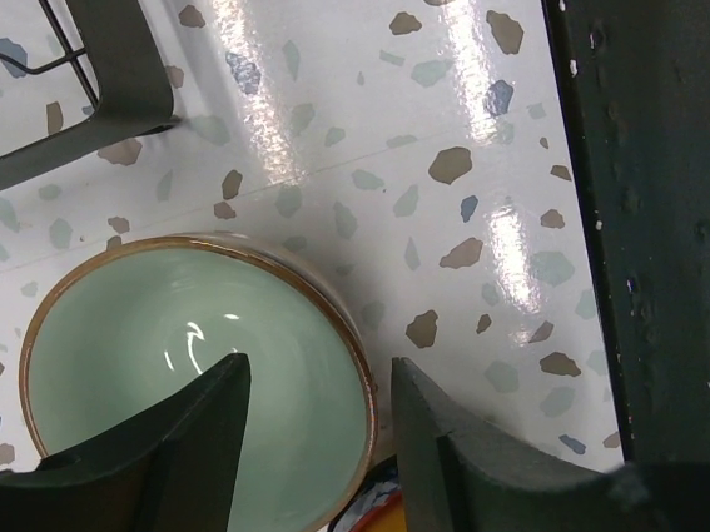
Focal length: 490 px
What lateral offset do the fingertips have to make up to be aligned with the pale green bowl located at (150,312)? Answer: 7.1 cm to the left
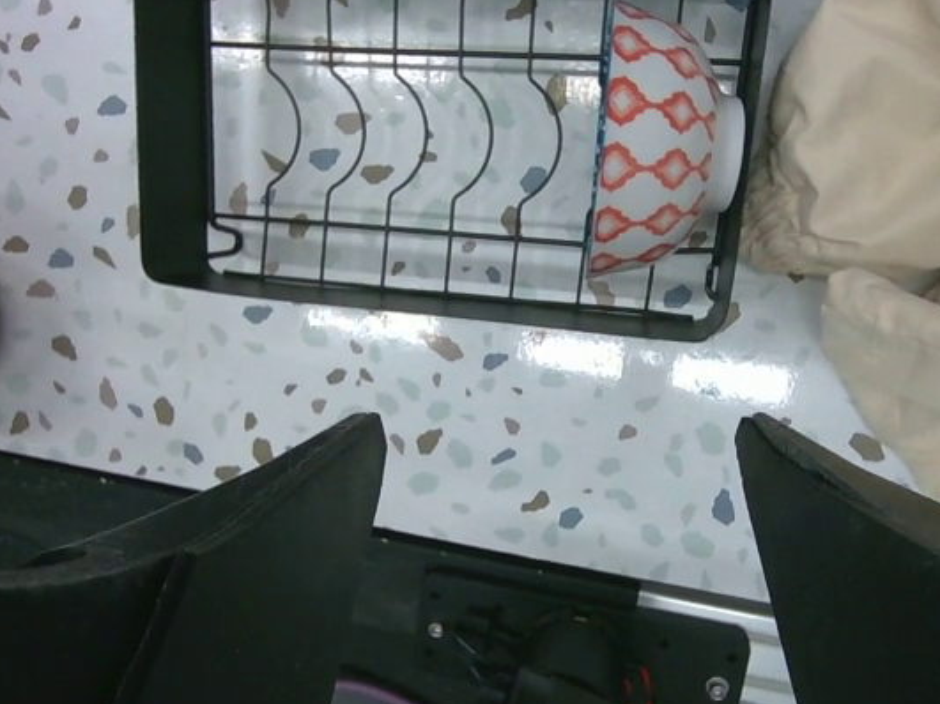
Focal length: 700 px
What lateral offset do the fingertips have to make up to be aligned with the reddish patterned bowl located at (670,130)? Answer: 3.9 cm to the right
